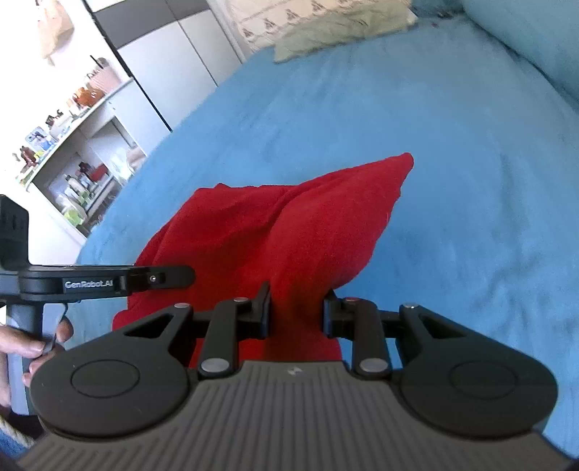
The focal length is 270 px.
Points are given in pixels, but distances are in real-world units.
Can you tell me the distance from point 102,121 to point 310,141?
3.071 feet

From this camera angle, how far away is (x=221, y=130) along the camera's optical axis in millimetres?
743

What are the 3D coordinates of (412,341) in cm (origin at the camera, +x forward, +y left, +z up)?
(7.0, -3.5, -3.4)

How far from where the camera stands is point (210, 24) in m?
1.28

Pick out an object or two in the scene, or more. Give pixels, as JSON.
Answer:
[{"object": "garment", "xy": [405, 161]}]

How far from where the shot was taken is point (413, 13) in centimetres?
86.3

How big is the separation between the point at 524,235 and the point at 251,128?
25.12 inches

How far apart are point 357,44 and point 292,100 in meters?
0.49

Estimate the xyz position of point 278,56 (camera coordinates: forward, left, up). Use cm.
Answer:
(103.3, 7.3, 77.4)

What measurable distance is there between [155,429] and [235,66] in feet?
6.21

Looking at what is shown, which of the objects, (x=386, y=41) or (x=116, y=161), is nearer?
(x=386, y=41)

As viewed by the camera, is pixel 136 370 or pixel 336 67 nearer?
pixel 136 370

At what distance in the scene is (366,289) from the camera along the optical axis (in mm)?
249

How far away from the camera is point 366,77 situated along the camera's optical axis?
0.62 m

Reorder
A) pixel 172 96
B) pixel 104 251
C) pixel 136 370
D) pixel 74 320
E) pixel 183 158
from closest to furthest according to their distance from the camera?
pixel 136 370, pixel 74 320, pixel 104 251, pixel 183 158, pixel 172 96

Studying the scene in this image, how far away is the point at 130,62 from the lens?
858 millimetres

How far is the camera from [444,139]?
13.31 inches

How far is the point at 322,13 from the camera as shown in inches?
42.40
